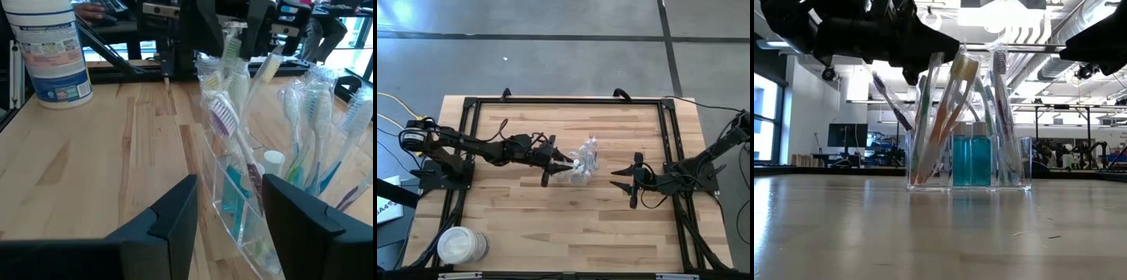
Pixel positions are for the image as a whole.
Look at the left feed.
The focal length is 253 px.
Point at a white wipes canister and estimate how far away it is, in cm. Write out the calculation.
Location: (48, 50)
Edge pixels: (23, 57), (79, 41)
Span in the image = √((79 - 23)² + (57 - 41)²) = 58 px
Actual span ≈ 10.3 cm
Distance = focal length × actual span / span in the image = 253 × 10.3 / 58 = 44.9 cm
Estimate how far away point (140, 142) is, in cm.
43.4
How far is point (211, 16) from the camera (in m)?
0.231
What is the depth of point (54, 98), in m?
0.496
